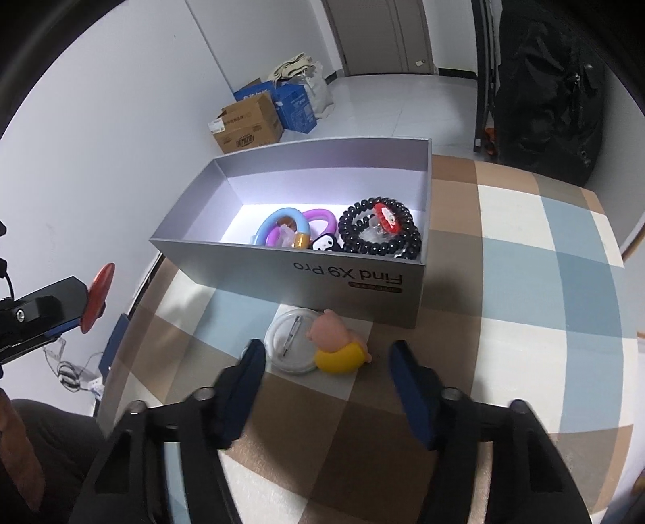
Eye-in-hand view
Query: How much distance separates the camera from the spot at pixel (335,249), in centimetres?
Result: About 16.2 cm.
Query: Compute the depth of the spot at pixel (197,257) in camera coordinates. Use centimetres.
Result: About 14.1 cm.
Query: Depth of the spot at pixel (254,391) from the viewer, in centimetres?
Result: About 9.1 cm.
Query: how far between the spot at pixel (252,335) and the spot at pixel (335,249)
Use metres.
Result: About 0.079 m.
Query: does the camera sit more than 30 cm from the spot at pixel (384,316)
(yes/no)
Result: No.
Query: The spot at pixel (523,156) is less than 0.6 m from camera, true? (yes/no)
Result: Yes.
